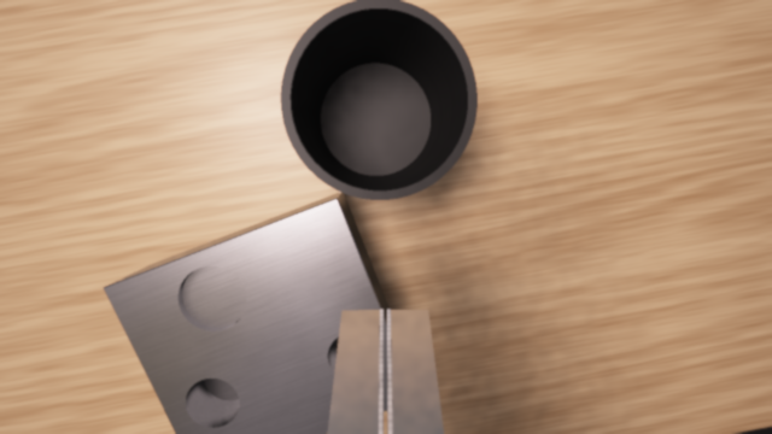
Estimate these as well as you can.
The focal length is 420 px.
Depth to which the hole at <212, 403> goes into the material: 2.3cm
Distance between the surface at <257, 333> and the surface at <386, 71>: 14.6cm
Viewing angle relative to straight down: 8°
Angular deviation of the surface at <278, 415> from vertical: 90°
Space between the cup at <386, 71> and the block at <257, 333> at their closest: 0.7cm
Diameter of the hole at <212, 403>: 2.6cm
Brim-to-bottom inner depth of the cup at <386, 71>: 7.1cm
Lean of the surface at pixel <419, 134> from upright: 90°
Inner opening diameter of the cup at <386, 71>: 6.5cm
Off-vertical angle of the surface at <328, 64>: 3°
